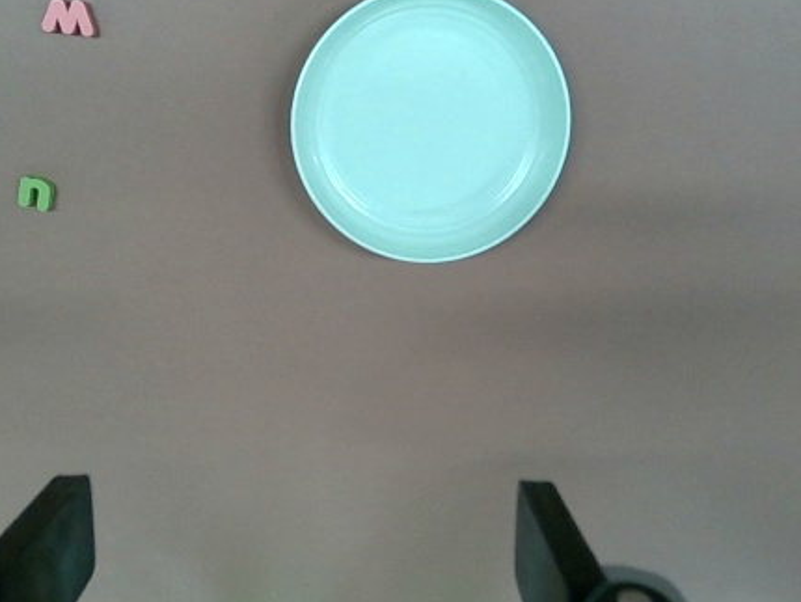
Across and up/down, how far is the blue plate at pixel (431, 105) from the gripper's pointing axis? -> 6.7 centimetres right / 11.1 centimetres up
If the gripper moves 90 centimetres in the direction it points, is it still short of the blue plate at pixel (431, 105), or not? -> No
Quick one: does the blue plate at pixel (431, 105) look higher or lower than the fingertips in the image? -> Higher
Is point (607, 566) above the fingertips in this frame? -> No
